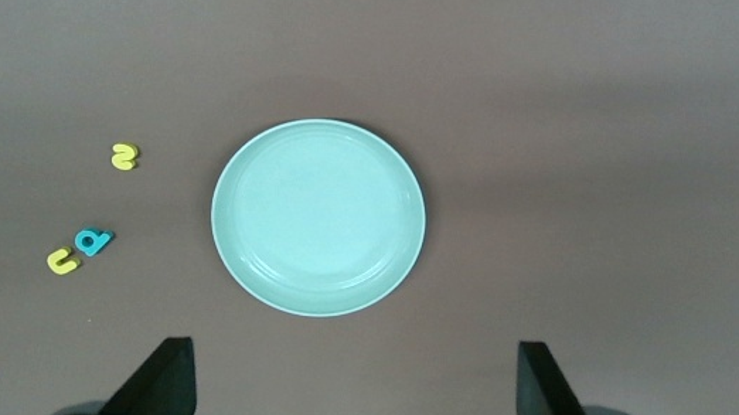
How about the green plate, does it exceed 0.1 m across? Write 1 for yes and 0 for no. 1
